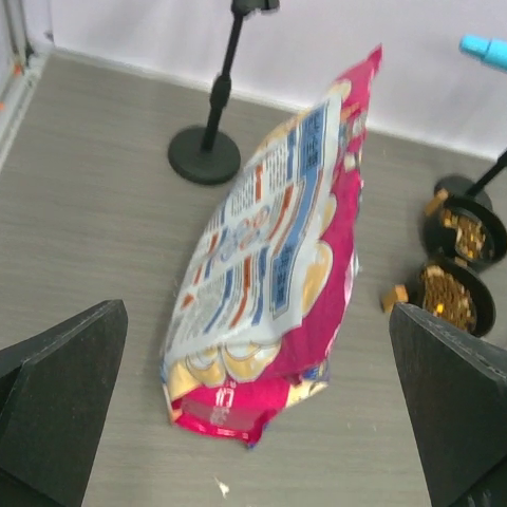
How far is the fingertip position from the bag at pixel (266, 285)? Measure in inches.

I'd put it at 7.7 in.

